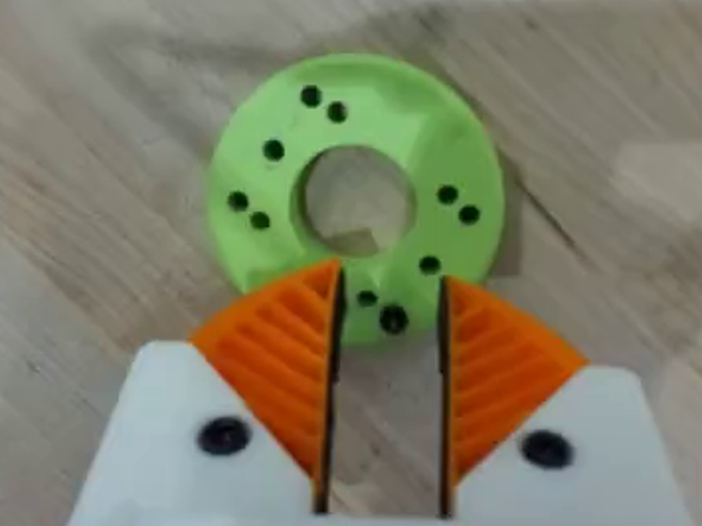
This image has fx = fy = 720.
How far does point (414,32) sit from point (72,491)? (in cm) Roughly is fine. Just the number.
20
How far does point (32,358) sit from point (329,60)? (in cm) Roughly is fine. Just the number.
15
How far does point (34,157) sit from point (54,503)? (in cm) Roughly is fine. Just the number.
13
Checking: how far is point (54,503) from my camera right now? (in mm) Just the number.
268
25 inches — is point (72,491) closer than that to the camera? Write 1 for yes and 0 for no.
1
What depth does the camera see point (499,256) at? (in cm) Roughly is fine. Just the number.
23
